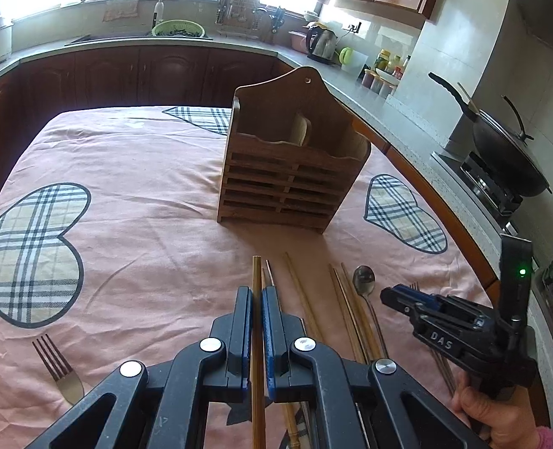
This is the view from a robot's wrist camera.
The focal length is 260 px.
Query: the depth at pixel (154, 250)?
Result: 270 mm
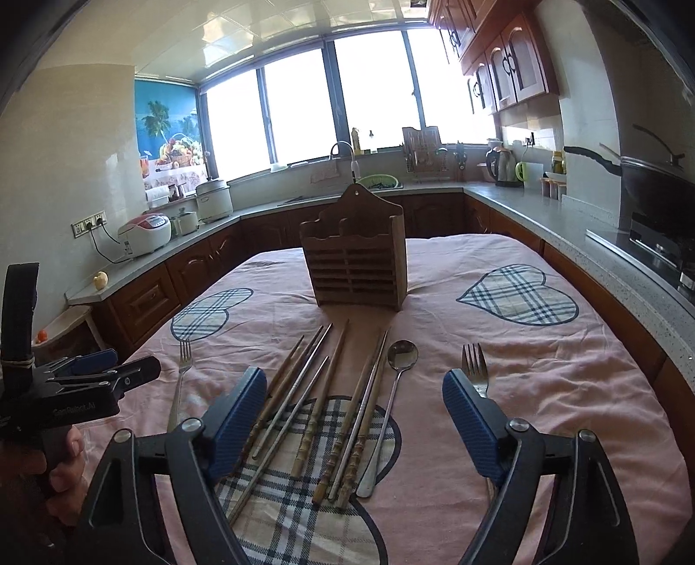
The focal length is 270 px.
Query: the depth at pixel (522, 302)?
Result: 321 mm
